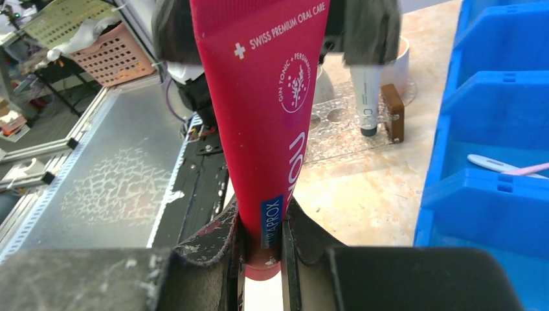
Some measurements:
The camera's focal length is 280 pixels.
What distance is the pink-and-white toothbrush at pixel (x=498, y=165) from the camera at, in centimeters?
36.5 cm from the camera.
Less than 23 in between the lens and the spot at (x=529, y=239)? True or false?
true
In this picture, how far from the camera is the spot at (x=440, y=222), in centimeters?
Estimated at 31.8 cm.
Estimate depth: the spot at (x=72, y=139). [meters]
0.783 m, roughly.
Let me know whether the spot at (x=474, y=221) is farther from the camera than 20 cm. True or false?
true
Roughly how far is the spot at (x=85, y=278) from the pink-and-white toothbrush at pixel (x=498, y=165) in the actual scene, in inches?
It's about 18.1 in.
